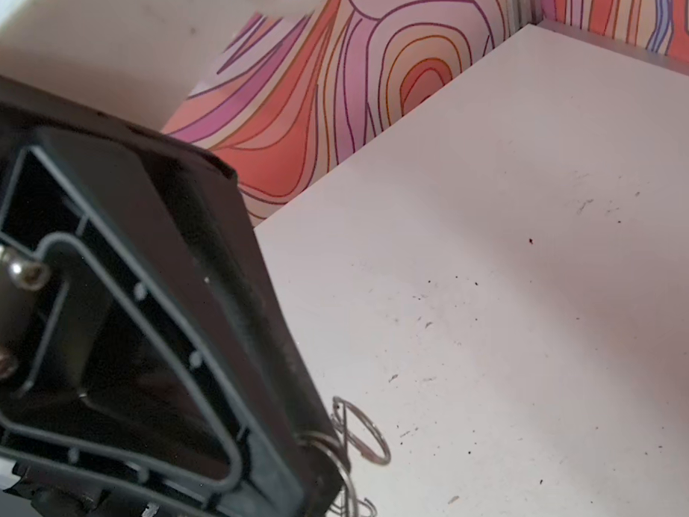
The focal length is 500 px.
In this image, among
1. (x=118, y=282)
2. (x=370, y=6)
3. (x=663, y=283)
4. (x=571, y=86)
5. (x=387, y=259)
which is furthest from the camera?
(x=370, y=6)

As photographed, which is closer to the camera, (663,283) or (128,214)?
(128,214)

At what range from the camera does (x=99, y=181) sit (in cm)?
9.3

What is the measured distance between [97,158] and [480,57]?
0.831 m

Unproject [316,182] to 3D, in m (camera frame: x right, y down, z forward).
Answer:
(-0.046, -0.107, 0.793)

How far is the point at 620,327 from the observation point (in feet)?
1.440

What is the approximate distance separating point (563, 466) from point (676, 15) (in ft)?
1.743

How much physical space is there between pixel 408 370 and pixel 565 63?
0.469 metres

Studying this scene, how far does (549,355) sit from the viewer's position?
446 mm

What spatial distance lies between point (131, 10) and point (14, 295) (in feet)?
0.200

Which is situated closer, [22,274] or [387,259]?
[22,274]

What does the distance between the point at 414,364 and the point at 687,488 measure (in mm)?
232

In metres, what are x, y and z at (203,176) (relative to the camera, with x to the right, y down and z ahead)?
(-0.036, -0.019, 0.127)

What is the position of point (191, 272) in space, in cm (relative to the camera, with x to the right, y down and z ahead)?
(-2.9, 0.3, 9.6)

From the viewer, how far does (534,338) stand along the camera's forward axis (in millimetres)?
461

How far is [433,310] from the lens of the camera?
0.522 meters

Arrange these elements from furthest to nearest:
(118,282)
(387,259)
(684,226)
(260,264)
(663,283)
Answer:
(387,259)
(684,226)
(663,283)
(260,264)
(118,282)

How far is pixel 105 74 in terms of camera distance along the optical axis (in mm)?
120

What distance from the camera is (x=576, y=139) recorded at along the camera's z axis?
1.973 feet

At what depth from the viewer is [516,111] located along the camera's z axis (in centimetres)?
67.2

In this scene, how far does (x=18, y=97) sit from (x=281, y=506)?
0.086 m

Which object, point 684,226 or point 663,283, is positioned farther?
point 684,226

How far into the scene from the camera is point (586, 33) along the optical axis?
0.736 metres
